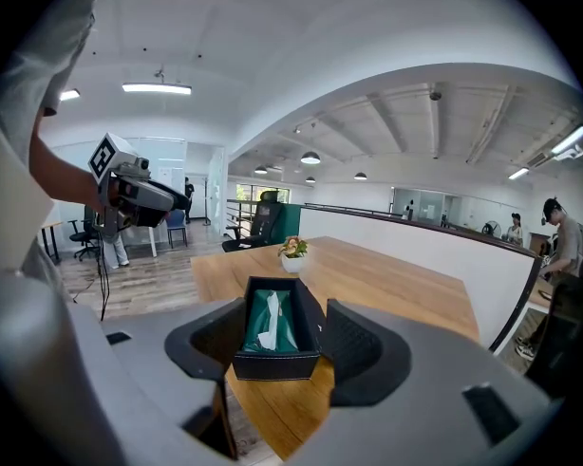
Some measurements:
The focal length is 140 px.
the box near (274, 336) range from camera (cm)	18.8
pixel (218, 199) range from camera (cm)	343.6
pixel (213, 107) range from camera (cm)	242.8
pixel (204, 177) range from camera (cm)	453.3
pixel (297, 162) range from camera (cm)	591.3
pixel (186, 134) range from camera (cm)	240.5
